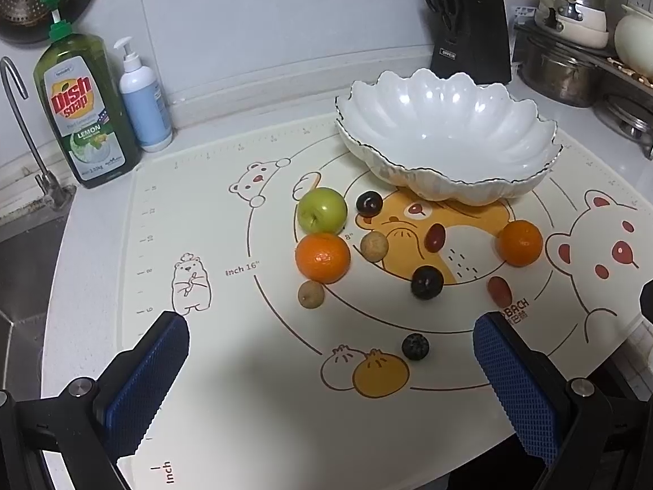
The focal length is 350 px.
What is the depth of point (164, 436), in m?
0.203
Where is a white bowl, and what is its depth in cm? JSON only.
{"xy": [442, 138], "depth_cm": 46.6}
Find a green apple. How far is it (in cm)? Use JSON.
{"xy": [323, 207], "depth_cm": 32.1}
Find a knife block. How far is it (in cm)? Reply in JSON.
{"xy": [480, 47], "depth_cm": 54.1}
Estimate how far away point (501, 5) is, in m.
0.497
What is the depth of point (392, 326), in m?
0.271
